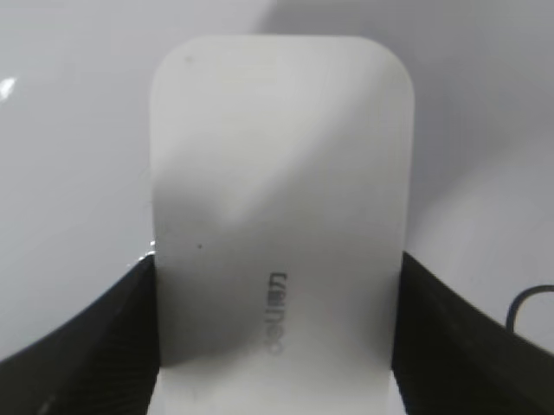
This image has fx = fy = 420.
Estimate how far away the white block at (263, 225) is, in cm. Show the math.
Real size ≈ 6.1 cm
Edge pixels: (154, 225), (404, 225)
Apparent size = 404 − 154 = 250 px
Distance from the camera = focal length × real size / apparent size = 420 × 6.1 / 250 = 10.2 cm
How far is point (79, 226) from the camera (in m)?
0.192
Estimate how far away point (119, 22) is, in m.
0.173
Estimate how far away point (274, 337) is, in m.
0.107
